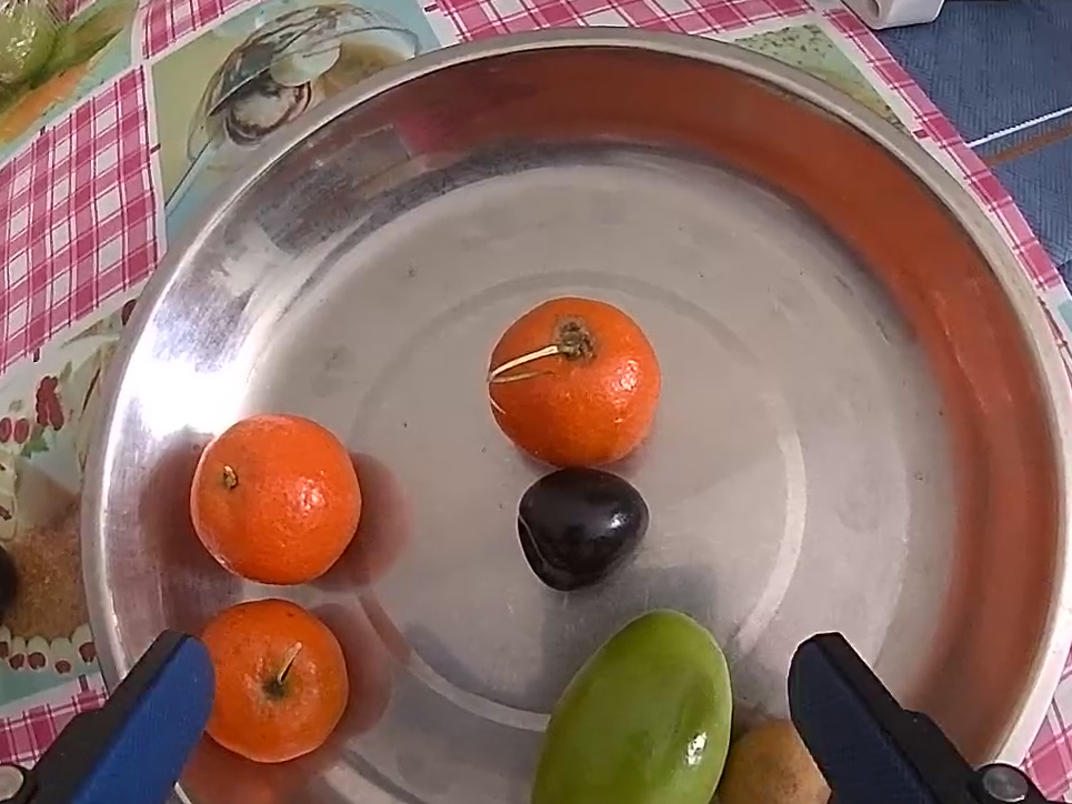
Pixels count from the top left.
Prompt: When the dark plum and the small brownish fruit seen at (775, 783) are slid together sideways, which edge of the small brownish fruit seen at (775, 783) makes contact, left or right?
Response: left

Prompt: Which side of the frame should the arm head for if it wants to touch the small brownish fruit seen at (775, 783): right or left?
Response: right

Prompt: If the image is revealed gradually from the bottom up, which of the small brownish fruit seen at (775, 783) or the dark plum appears last?
Response: the dark plum

